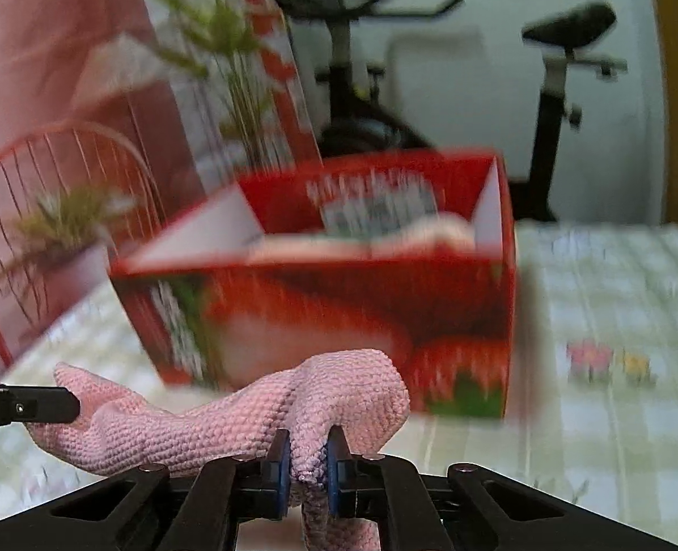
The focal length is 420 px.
The estimated depth of the bench near (640,441) from the camera is 8.3 inches.
Between the surface at (633,300) and the surface at (43,346), the one that comes first in depth is the surface at (633,300).
Going straight from the bench near (640,441) to the surface at (31,288) covers 33.1 inches.
A string stretched from the surface at (159,244) to the surface at (299,151) would measure 31.6 inches.
Measured from the camera, the surface at (159,244) is 14.8 inches away.
The surface at (413,96) is farther from the camera than the surface at (299,151) by 8.3 inches.
The distance between the lens and the surface at (556,398) is 10.5 inches.
